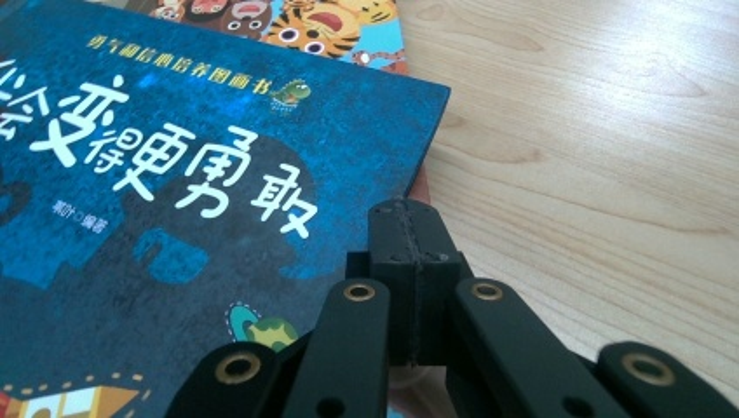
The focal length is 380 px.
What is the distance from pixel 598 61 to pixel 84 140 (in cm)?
21.0

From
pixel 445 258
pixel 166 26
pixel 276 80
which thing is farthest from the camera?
pixel 166 26

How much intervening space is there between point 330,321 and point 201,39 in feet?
0.494

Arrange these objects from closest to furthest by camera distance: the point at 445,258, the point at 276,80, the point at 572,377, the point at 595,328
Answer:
the point at 572,377, the point at 445,258, the point at 595,328, the point at 276,80

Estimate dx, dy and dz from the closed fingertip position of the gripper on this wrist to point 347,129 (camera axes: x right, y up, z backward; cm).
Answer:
(-1.6, 3.3, -1.4)

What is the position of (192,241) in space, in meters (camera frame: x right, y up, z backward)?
(-0.047, -0.009, -0.101)

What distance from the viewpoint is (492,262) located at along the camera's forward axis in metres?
0.131

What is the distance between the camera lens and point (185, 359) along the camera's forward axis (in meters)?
0.086

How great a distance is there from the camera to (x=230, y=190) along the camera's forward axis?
11.1cm

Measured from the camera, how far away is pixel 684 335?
0.115 metres

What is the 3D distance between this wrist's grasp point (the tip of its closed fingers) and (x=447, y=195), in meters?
0.040

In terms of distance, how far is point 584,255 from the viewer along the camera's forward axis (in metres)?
0.129

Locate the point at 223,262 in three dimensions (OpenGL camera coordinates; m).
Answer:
(-0.037, -0.014, -0.097)

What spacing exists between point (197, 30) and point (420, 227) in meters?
0.142

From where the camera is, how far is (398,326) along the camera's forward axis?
0.250 ft

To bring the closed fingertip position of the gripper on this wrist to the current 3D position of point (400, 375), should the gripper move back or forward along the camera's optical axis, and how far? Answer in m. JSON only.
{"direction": "back", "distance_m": 0.024}

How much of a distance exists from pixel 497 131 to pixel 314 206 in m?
0.090

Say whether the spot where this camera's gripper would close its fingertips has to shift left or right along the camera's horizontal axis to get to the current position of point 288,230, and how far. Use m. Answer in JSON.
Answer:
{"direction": "left", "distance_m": 0.030}

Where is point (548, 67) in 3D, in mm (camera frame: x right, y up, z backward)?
(81, 64, -170)

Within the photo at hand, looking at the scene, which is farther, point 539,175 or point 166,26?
point 166,26

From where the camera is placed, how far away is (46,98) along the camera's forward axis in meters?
0.146

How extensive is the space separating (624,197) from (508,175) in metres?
0.042

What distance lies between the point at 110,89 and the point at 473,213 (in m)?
0.147

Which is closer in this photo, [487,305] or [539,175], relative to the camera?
[487,305]

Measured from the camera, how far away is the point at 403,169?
11.5 cm

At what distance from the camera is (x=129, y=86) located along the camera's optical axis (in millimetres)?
146
